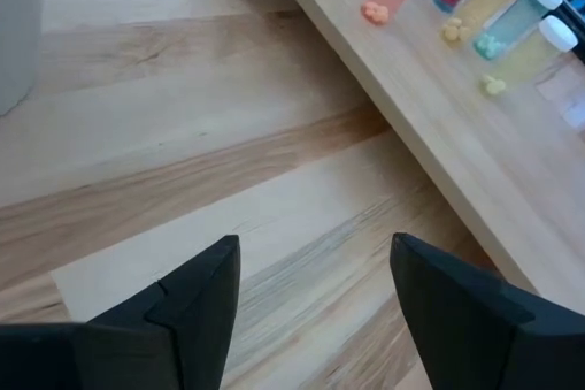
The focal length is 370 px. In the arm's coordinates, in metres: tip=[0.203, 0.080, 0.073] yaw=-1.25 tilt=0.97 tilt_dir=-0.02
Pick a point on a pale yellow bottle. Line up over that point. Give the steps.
Pale yellow bottle: pixel (549, 40)
Where the gripper would land: (224, 311)
Offset right in the image ≈ 0.175 m
Offset up in the image ≈ 0.168 m
Image right, in the arm's axes = (cos(yaw), sin(yaw)) = (cos(-1.25), sin(-1.25)) = (0.315, -0.949)
Image up, in the arm's axes = (-sin(yaw), cos(yaw)) = (0.949, 0.315)
Move = offset right × image right + offset up × image up = 0.175 × (0.315, -0.949) + 0.168 × (0.949, 0.315) = (0.215, -0.113) m
Target = tip + move = (0.203, 0.080) + (0.215, -0.113) = (0.418, -0.033) m
Distance to move = √(0.215² + (-0.113)²) = 0.243 m
Lined up to begin with (within 0.02 m)? 0.243 ≥ 0.02, so no
